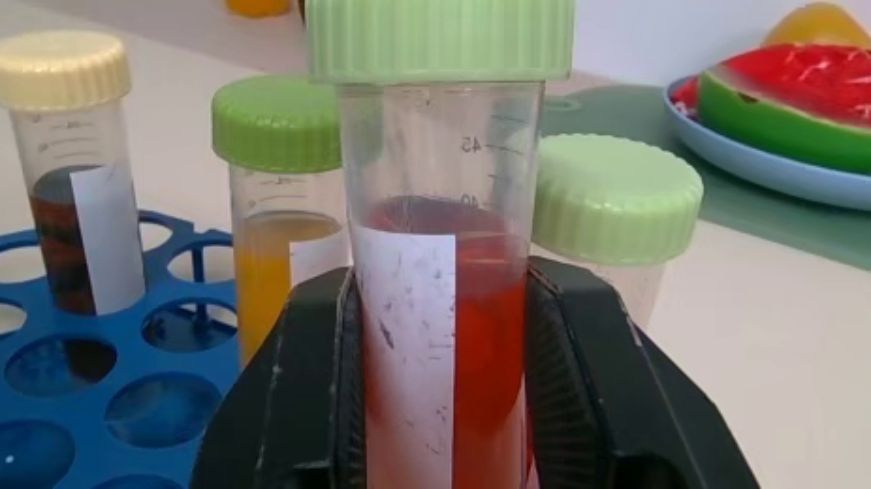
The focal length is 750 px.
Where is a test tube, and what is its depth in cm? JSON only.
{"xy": [64, 81], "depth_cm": 18.4}
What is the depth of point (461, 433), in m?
0.095
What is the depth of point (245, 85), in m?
0.168
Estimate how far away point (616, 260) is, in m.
0.122
